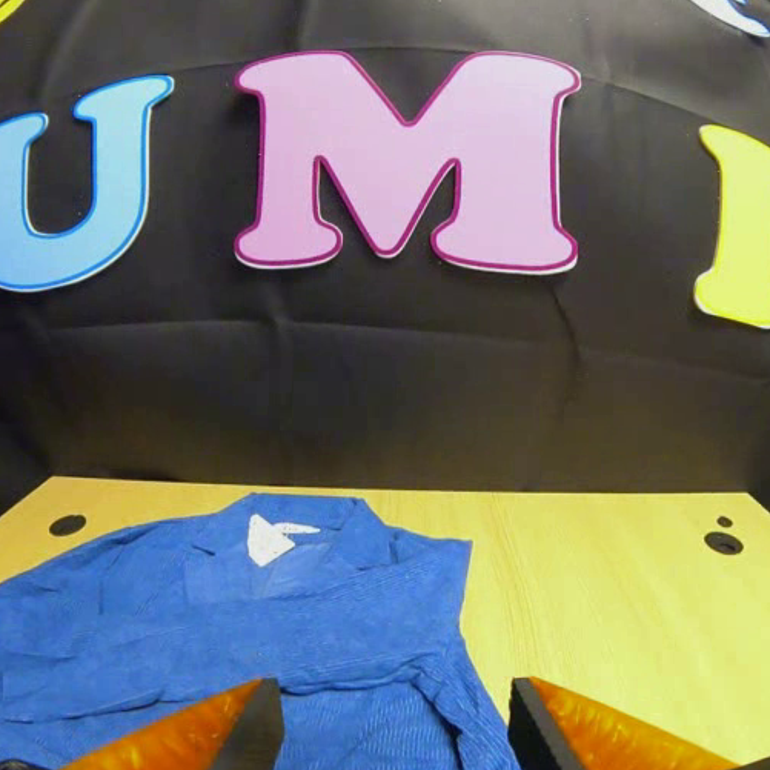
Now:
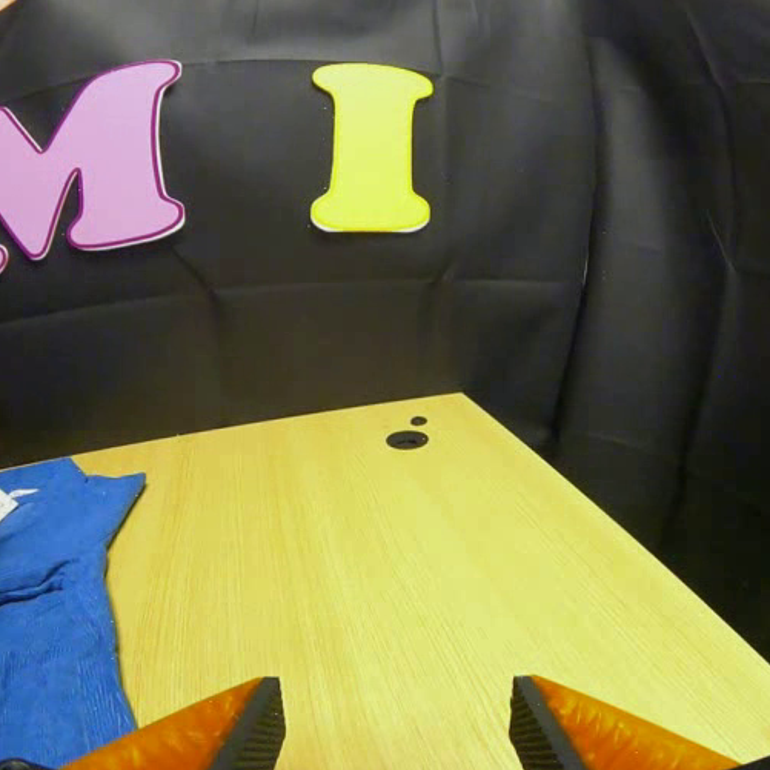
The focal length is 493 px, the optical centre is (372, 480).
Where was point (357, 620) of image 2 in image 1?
[742, 740]
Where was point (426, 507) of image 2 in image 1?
[768, 623]
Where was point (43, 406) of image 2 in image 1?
[336, 431]
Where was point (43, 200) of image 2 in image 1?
[405, 186]
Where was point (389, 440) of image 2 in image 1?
[706, 540]
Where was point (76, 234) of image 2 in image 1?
[443, 240]
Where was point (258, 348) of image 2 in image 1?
[604, 416]
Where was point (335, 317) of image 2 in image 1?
[682, 399]
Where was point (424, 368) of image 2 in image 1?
[726, 465]
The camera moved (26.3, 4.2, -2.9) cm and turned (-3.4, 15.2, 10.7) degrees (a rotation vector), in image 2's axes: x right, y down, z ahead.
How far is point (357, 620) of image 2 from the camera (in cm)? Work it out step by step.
Same point in image 1: (742, 740)
Lens distortion: too large to triangulate
Estimated depth ≈ 36.5 cm
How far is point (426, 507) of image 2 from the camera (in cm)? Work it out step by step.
Same point in image 1: (768, 623)
Lens distortion: too large to triangulate
Estimated depth ≈ 49.7 cm
